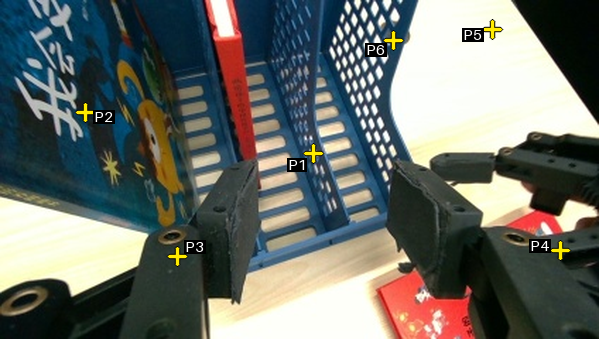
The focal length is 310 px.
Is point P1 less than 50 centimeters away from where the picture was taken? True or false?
True
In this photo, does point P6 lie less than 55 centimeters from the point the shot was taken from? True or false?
True
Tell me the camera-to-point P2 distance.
14.3 centimeters
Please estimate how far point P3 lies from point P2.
11.9 centimeters
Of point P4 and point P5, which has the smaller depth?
Point P4
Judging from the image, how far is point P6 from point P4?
21.0 centimeters
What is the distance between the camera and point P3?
6.3 centimeters
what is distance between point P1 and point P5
41.4 centimeters
